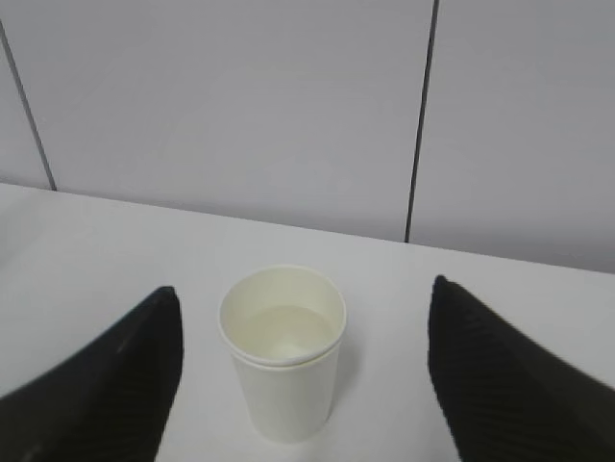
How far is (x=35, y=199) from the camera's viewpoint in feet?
1.75

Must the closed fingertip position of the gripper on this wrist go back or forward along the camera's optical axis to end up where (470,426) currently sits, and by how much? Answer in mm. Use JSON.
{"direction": "back", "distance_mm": 24}

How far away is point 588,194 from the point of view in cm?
40.3

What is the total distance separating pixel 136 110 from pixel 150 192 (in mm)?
98

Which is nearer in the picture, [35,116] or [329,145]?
[329,145]

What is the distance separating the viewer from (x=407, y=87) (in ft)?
1.26

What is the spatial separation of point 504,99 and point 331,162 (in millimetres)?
157

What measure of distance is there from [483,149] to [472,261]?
0.10m

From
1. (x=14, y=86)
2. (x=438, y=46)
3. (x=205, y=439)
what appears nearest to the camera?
(x=205, y=439)

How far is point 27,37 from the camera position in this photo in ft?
1.47

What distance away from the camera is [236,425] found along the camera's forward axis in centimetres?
30.5

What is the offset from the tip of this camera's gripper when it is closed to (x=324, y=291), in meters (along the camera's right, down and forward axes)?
(0.010, 0.022, 0.169)

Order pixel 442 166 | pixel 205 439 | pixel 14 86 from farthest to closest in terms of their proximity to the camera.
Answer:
pixel 14 86
pixel 442 166
pixel 205 439

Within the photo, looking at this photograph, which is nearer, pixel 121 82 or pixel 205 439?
pixel 205 439

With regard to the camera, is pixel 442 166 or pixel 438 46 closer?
pixel 438 46

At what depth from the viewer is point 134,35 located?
1.380 ft

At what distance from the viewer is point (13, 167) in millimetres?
553

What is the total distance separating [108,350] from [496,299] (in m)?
0.36

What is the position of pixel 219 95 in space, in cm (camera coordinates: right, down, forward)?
(-8.3, -10.8, 43.4)

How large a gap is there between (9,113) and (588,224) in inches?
23.05

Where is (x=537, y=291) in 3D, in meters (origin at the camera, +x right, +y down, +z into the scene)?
(0.191, 0.065, 0.397)

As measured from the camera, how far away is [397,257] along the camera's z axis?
1.435 feet

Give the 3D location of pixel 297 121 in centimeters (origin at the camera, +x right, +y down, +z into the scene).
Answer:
(-1.1, -8.3, 42.9)

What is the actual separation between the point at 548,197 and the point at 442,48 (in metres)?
0.16

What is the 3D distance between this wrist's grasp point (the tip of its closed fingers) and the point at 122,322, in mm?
44

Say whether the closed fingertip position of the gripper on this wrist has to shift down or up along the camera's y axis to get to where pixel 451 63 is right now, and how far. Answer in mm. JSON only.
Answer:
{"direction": "up", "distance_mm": 141}

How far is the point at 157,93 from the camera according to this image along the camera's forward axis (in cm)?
45.0
